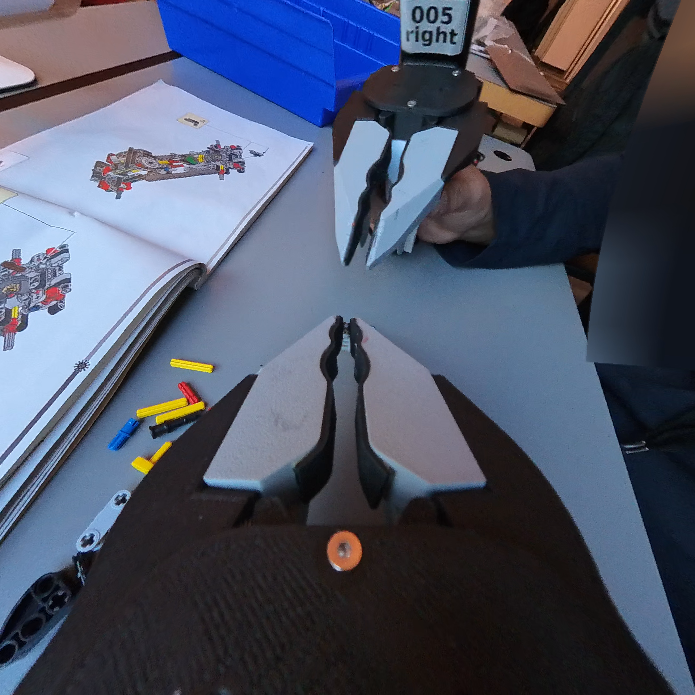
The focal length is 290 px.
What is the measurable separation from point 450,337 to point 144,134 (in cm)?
35.2

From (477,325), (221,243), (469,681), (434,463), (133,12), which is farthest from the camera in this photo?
(133,12)

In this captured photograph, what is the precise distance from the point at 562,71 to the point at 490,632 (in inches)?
283.61

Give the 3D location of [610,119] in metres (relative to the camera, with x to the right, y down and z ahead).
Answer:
(0.770, -0.665, 0.853)

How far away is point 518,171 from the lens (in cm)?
30.0

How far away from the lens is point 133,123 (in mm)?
292

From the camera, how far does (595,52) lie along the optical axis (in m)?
0.946

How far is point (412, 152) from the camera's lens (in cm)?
16.8

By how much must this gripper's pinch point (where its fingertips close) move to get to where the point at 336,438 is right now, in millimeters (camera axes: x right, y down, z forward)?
(-6, 69, 20)

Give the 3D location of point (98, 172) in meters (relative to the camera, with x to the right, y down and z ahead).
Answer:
(-0.206, -0.145, 0.242)

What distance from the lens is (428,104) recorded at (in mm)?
178

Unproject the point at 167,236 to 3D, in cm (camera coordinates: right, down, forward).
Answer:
(-13.7, -8.4, 22.2)

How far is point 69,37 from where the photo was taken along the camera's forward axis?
14.66 inches

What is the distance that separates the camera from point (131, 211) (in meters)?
0.226

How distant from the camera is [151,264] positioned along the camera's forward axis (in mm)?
179

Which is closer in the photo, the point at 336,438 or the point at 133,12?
the point at 336,438

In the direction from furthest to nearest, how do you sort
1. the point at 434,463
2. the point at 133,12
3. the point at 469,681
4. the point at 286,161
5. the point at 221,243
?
the point at 133,12 → the point at 286,161 → the point at 221,243 → the point at 434,463 → the point at 469,681

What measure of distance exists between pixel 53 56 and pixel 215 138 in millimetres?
225

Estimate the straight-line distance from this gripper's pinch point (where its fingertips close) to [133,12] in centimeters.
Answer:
70.9

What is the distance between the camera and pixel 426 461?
0.226ft

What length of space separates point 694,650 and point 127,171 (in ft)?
1.913

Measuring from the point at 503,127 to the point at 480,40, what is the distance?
252 millimetres

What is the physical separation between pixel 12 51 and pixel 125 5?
284 mm

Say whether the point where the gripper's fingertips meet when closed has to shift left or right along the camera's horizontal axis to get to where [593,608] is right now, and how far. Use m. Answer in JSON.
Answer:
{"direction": "right", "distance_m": 0.040}

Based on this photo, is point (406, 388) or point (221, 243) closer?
point (406, 388)

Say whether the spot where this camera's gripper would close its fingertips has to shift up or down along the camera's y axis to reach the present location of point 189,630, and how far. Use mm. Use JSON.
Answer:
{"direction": "down", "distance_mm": 55}

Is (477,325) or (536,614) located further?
(477,325)
